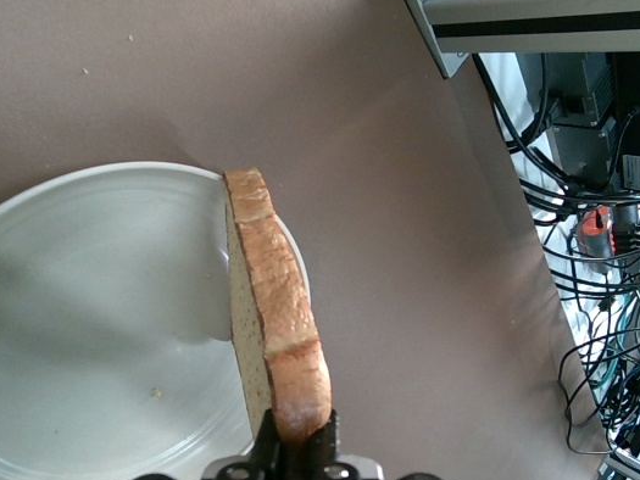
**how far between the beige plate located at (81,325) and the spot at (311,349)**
0.141 m

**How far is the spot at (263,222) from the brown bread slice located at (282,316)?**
0.043 m

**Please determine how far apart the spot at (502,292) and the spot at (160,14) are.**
0.433 m

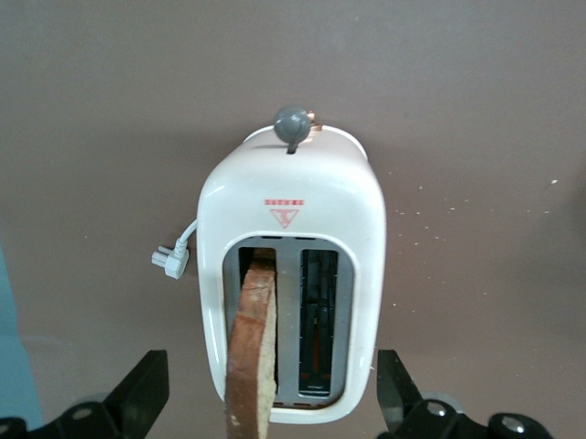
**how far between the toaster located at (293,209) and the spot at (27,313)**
0.451 m

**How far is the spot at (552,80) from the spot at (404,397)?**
0.356 m

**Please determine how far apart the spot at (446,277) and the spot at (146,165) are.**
0.362 m

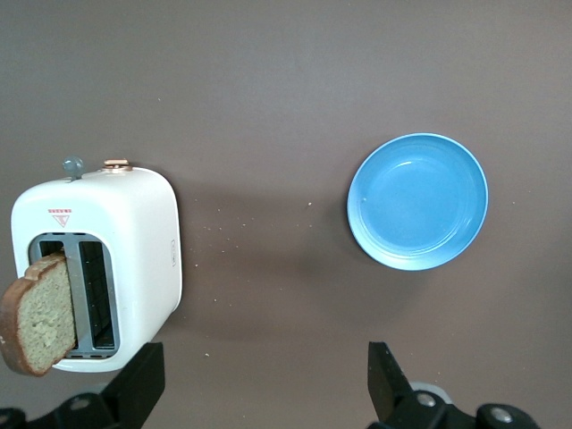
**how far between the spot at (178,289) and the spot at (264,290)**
0.130 m

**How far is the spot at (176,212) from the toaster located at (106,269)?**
0.146 m

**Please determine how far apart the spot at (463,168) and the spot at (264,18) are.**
0.343 m

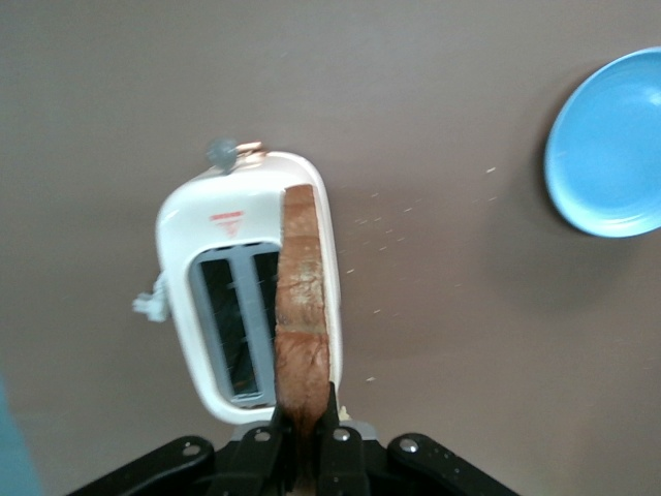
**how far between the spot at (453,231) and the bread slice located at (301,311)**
0.376 m

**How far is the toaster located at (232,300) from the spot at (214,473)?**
0.229 m

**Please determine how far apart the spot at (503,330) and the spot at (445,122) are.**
0.277 m

